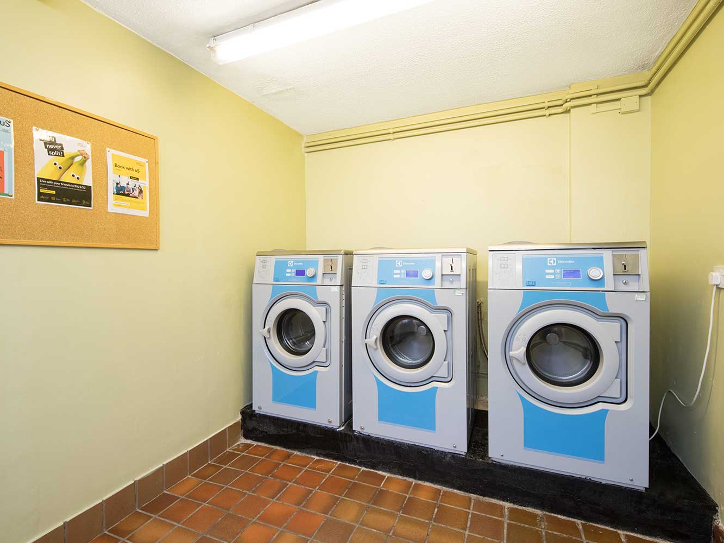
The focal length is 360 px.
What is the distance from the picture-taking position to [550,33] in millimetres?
2047

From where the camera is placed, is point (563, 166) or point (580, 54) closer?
point (580, 54)

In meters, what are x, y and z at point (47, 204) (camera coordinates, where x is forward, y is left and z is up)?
(1.57, 1.42, 0.30)

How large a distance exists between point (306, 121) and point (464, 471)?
2.97m

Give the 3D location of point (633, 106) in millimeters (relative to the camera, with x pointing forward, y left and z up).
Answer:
(2520, -1866, 1140)

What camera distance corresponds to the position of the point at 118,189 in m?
1.86

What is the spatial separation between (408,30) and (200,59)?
130cm

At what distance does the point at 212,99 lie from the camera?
8.05ft

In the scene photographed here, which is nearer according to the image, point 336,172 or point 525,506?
point 525,506

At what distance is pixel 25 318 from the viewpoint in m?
1.50

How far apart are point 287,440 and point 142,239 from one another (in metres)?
1.65

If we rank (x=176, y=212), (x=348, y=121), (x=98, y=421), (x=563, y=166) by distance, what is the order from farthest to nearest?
(x=348, y=121) → (x=563, y=166) → (x=176, y=212) → (x=98, y=421)

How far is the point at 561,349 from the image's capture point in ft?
6.64

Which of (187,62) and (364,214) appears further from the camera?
(364,214)

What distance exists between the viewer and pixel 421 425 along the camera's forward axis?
218cm

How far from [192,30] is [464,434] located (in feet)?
9.02

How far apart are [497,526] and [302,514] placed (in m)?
1.00

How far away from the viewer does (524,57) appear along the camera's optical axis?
228cm

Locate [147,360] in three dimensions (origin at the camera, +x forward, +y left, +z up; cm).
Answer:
(201, 123, -51)

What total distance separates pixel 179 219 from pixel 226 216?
1.30 feet

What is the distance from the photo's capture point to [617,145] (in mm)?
2570

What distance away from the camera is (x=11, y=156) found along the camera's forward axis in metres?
1.46

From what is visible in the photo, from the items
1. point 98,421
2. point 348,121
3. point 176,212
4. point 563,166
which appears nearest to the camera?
point 98,421
